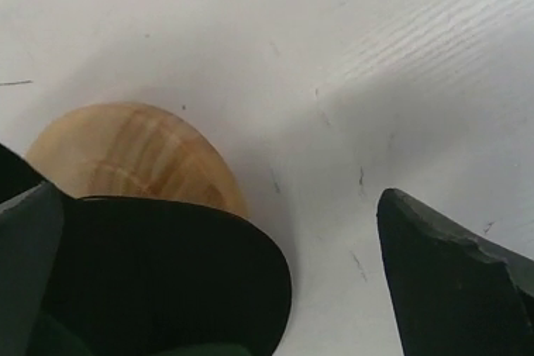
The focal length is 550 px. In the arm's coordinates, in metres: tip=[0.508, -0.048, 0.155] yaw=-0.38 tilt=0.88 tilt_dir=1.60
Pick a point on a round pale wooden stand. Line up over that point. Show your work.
Round pale wooden stand: at (123, 147)
Spot straight below the gripper: (349, 150)
Error right in the picture ≈ -0.116 m
Error up in the picture ≈ -0.002 m
Picture right, in the arm's axes = (cos(yaw), sin(yaw)) = (cos(-0.38), sin(-0.38)) = (0.929, -0.371)
Picture up, in the arm's axes = (-sin(yaw), cos(yaw)) = (0.371, 0.929)
Move = error right * picture right + error up * picture up = -0.116 * (0.929, -0.371) + (-0.002) * (0.371, 0.929) = (-0.109, 0.041) m
Goal = tip + move = (0.508, -0.048) + (-0.109, 0.041) = (0.399, -0.007) m
Distance to move = sqrt((-0.109)^2 + 0.041^2) = 0.116 m
Lined up before moving (within 0.02 m)? 0.116 >= 0.02, so no
